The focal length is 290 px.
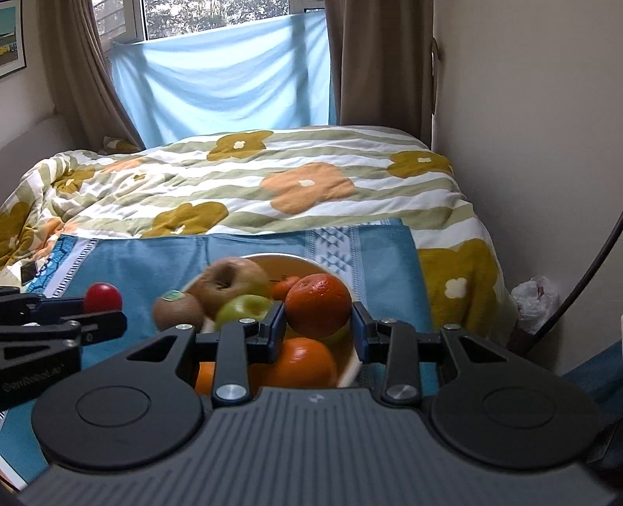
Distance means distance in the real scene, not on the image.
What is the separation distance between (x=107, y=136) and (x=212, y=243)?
1734 millimetres

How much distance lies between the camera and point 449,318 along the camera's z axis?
1.642 ft

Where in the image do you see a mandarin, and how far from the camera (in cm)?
(317, 305), 12.6 cm

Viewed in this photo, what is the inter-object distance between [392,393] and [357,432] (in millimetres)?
15

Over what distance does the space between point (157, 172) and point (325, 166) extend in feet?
2.30

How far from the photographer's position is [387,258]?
1.162 feet

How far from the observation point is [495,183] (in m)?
0.84

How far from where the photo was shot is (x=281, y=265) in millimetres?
329

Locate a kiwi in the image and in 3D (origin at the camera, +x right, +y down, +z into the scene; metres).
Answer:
(177, 309), at (-0.122, 0.063, 0.233)

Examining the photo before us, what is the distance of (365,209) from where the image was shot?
77.4cm

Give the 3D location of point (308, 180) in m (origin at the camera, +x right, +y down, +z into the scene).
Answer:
(-0.019, -0.184, 0.904)

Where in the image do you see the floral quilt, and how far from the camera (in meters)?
[272,187], 0.886 meters

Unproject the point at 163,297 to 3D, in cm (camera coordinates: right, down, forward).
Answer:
(-14.2, 5.5, 24.3)

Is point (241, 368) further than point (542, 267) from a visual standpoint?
No

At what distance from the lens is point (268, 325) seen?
10.5 centimetres

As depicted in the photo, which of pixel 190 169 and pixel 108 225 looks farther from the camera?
pixel 190 169

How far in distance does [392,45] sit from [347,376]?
4.669 feet

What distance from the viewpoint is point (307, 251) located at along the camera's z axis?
1.258ft

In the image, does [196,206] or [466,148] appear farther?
[466,148]

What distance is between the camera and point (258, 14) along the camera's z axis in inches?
46.28
